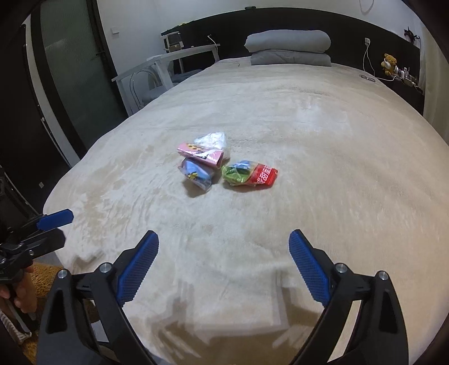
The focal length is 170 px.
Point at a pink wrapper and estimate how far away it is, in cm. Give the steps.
Location: (211, 157)
Endpoints: (177, 149), (221, 160)
Apparent span = √((221 − 177)² + (160 − 149)²) = 45 px
True span ≈ 6.5 cm
Distance from the camera = focal length × true span / apparent span = 170 × 6.5 / 45 = 24.6 cm
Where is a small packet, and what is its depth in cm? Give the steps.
Location: (245, 173)
Endpoints: (222, 172), (277, 173)
Apparent span = √((277 − 222)² + (173 − 172)²) = 55 px
True span ≈ 7.3 cm
Distance from the camera = focal length × true span / apparent span = 170 × 7.3 / 55 = 22.6 cm
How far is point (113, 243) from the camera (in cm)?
22.1
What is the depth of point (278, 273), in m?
0.152
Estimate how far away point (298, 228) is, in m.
0.174
